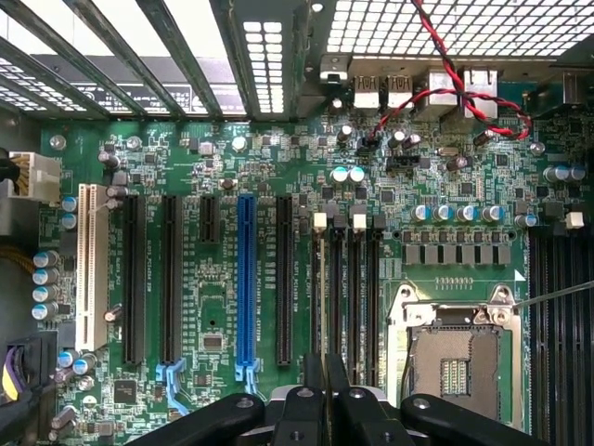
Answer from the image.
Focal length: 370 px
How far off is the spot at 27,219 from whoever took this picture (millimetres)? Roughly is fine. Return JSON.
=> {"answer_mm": 195}
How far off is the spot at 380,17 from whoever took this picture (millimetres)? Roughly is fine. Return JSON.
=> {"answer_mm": 142}
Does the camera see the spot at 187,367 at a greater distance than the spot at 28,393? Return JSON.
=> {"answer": true}
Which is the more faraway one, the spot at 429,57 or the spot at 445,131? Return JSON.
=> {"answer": "spot at 445,131"}
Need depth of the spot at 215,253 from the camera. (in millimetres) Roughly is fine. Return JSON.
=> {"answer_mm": 203}
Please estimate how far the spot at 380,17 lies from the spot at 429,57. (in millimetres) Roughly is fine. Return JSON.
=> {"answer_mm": 43}
